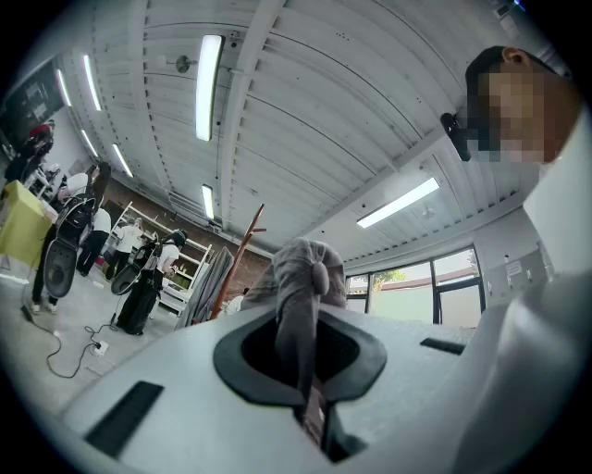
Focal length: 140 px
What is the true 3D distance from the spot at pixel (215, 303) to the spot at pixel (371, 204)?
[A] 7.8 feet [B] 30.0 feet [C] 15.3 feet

A

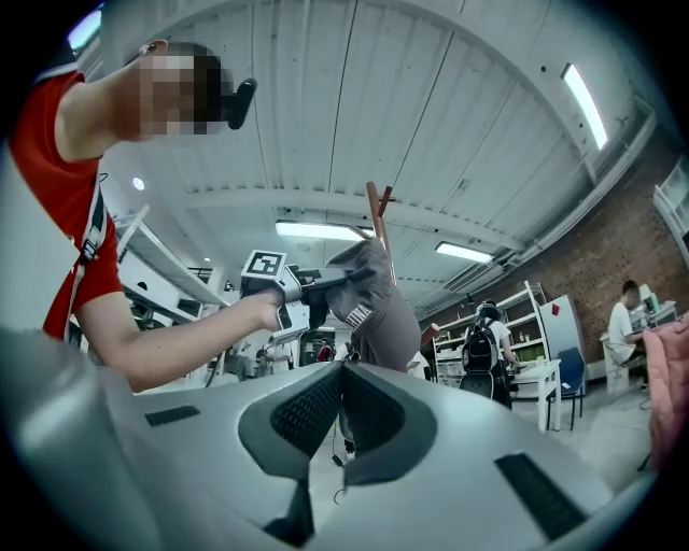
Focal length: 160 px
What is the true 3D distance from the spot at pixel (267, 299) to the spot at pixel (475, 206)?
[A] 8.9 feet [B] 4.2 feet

A

